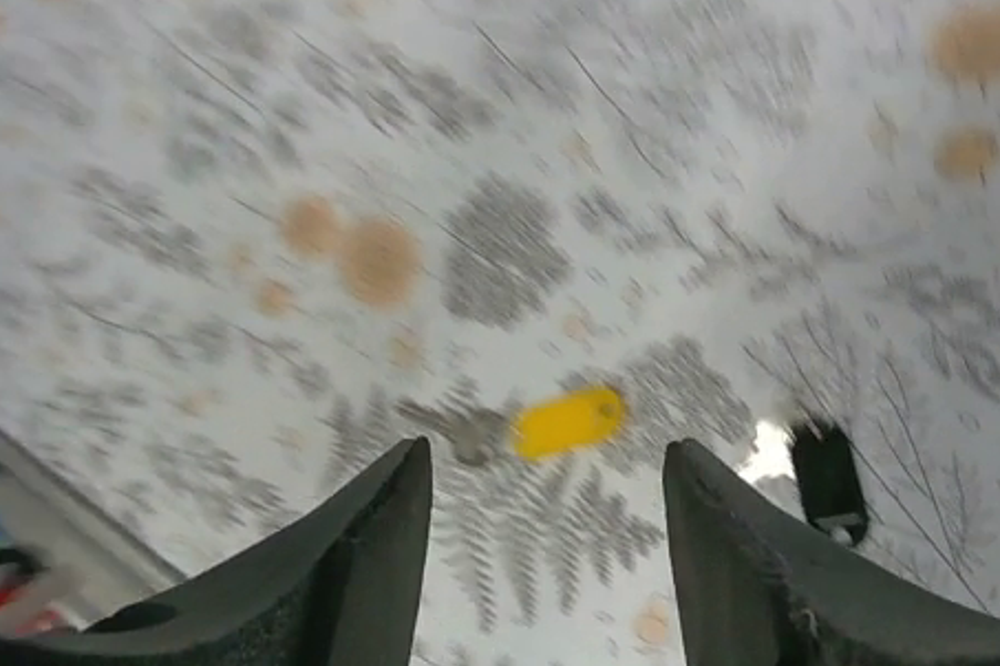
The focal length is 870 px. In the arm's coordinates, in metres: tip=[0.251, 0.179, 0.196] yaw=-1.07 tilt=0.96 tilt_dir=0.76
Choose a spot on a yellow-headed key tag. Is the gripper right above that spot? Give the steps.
Yellow-headed key tag: pixel (586, 415)
Going straight down, the gripper lands at: (730, 413)
Gap right in the image ≈ -0.056 m
Gap up in the image ≈ -0.001 m
Image right, in the arm's axes = (cos(yaw), sin(yaw)) = (cos(-1.07), sin(-1.07)) = (0.480, -0.877)
Image up, in the arm's axes = (-sin(yaw), cos(yaw)) = (0.877, 0.480)
Move = gap right * image right + gap up * image up = -0.056 * (0.480, -0.877) + (-0.001) * (0.877, 0.480) = (-0.028, 0.049) m
Goal = tip + move = (0.251, 0.179) + (-0.028, 0.049) = (0.223, 0.228) m
Distance to move = sqrt((-0.028)^2 + 0.049^2) = 0.056 m
Lined up (within 0.02 m)? 0.056 >= 0.02, so no
